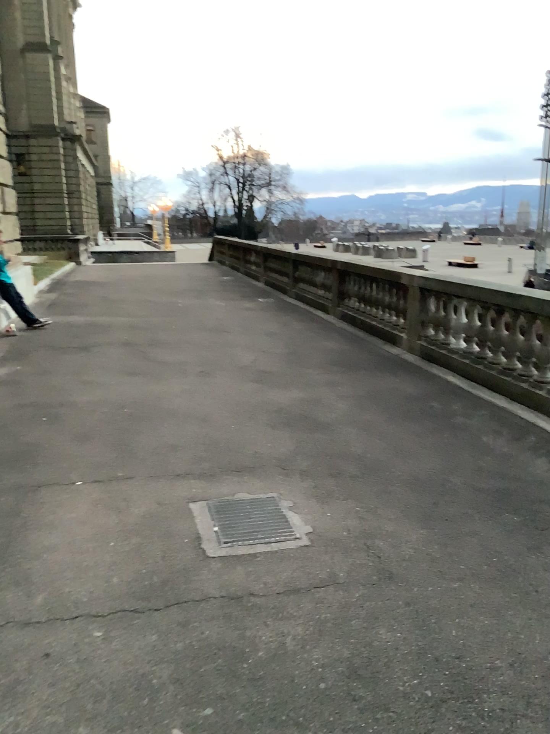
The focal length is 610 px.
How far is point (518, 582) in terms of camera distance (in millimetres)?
2984

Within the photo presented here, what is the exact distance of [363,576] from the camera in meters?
2.99

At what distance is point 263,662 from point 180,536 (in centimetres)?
105

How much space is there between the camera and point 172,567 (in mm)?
3014

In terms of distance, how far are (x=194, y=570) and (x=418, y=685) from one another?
118cm

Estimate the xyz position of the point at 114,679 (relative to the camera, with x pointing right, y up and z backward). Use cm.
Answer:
(-60, -120, -229)

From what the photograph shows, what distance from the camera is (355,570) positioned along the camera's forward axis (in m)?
3.03

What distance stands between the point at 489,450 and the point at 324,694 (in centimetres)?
288

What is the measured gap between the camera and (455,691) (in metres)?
2.29

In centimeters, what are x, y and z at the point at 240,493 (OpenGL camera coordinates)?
(-21, -85, -385)

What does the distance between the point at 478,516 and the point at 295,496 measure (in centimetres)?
111

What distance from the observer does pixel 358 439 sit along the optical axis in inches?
190

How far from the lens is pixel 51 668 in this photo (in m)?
2.33

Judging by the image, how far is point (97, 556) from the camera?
122 inches

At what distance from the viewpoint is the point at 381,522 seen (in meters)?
3.54

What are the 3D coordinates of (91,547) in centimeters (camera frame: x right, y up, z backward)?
(-95, -98, -317)
